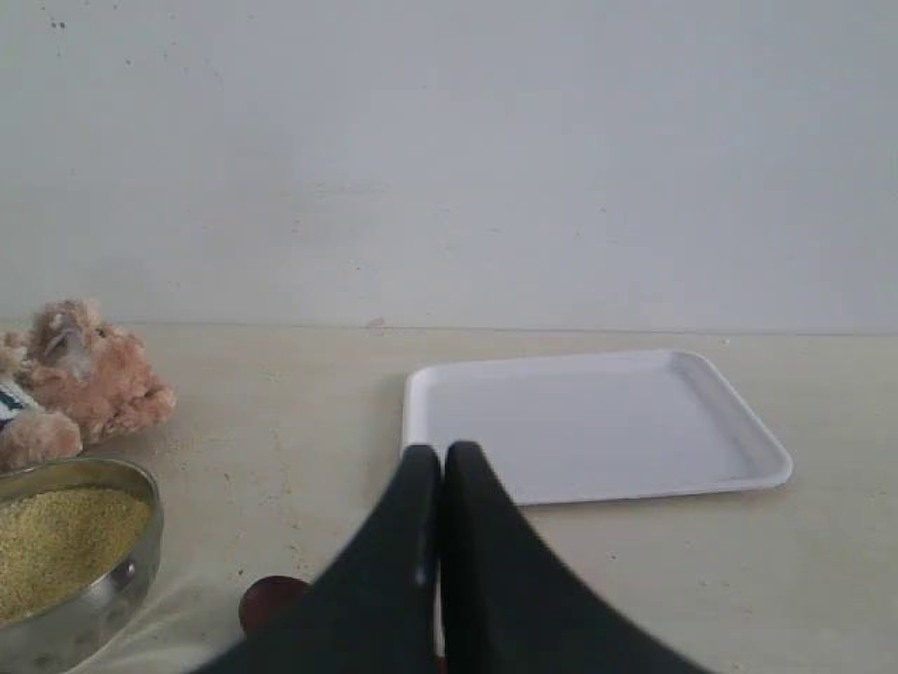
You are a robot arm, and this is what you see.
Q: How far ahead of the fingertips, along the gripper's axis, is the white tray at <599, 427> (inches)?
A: 14.4 in forward.
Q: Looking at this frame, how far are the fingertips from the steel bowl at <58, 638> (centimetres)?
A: 29.4 cm, roughly.
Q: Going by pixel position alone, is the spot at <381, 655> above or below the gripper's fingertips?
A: The spot at <381, 655> appears below the gripper's fingertips in the frame.
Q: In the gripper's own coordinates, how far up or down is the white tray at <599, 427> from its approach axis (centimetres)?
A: Go 20.0 cm down.
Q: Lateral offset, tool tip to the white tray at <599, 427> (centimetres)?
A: Roughly 12.3 cm right.
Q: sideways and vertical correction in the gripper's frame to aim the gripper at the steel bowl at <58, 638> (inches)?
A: The gripper should go 6.9 in left and 7.2 in down.
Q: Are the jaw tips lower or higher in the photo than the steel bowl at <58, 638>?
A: In the photo, the jaw tips appear higher than the steel bowl at <58, 638>.
